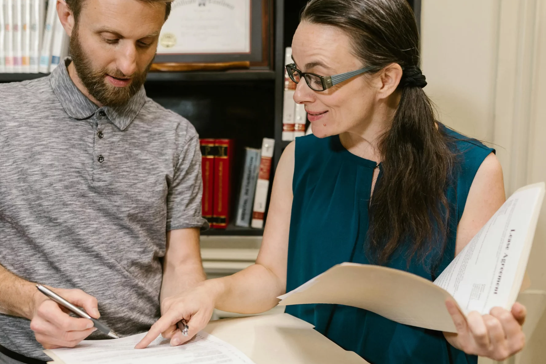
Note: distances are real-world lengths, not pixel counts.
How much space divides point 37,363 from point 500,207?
1034mm

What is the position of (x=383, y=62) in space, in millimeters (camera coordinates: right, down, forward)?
(229, -249, 1120)

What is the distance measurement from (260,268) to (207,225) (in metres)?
0.24

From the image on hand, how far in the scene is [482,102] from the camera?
187 centimetres

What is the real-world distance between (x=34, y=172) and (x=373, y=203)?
0.75 metres

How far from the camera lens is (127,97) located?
4.09 ft

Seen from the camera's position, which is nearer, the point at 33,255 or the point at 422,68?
the point at 33,255

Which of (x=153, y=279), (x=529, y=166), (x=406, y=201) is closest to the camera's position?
(x=406, y=201)

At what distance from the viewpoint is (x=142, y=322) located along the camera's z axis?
1.25 meters

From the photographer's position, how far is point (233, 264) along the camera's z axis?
1899 millimetres

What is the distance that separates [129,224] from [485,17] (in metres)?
1.39

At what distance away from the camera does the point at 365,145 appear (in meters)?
1.22

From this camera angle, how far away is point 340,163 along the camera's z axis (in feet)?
3.96

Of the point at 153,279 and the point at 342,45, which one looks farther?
the point at 153,279

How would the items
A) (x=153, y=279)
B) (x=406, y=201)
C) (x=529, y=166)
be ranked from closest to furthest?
(x=406, y=201) < (x=153, y=279) < (x=529, y=166)

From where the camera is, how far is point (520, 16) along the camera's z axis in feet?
5.94

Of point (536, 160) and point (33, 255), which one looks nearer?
point (33, 255)

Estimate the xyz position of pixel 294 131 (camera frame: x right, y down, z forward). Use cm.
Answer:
(7, -17, 179)

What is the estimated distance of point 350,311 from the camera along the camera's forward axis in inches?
45.0

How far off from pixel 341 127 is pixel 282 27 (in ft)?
2.17

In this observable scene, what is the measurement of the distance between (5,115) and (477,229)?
1048 millimetres

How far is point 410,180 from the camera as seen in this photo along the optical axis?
43.6 inches

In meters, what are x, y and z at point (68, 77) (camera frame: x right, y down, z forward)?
(-0.49, -0.25, 1.24)
